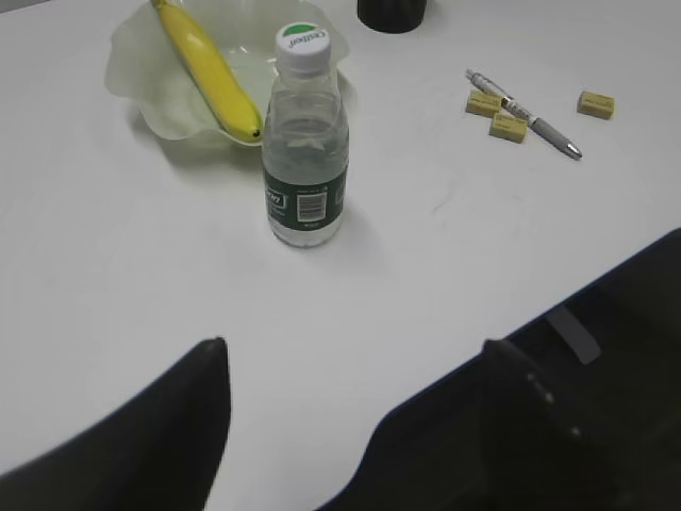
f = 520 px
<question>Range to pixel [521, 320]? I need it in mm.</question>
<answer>385 mm</answer>
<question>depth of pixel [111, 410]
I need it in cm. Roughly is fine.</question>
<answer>33 cm</answer>
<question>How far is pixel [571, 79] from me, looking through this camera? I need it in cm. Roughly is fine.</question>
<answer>55 cm</answer>
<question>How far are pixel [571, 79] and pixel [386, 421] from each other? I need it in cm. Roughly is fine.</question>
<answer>41 cm</answer>
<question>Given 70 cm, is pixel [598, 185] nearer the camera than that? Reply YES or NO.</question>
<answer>YES</answer>
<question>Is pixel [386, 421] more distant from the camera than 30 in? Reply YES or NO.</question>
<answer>NO</answer>
